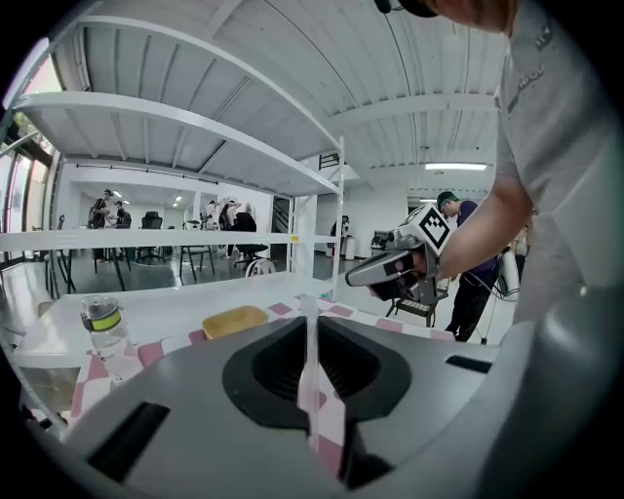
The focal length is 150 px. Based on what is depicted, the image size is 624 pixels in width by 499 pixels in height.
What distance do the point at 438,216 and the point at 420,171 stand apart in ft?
12.584

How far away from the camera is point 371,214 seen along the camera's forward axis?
427.8 centimetres

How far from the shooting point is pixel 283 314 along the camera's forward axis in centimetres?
46.9

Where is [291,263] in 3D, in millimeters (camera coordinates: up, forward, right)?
(-182, 1628, -230)

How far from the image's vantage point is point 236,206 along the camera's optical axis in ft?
10.668

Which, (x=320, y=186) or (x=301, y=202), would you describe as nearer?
(x=320, y=186)

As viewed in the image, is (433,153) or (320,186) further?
(433,153)

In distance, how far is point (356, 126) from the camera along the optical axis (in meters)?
1.919

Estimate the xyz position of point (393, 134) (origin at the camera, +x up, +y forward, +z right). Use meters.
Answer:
(1.923, 1.932, 1.383)

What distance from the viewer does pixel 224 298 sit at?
29.46 inches

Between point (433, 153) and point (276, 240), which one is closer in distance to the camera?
point (276, 240)

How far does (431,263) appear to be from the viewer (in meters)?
0.180

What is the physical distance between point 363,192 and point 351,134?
2.404 m

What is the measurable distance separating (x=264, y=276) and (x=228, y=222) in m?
2.514

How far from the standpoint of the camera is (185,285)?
160.2 cm

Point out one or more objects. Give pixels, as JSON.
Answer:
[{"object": "thin clear plastic sheet", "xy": [309, 363]}]

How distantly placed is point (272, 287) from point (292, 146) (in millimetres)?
1235

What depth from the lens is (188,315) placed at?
51.0 centimetres
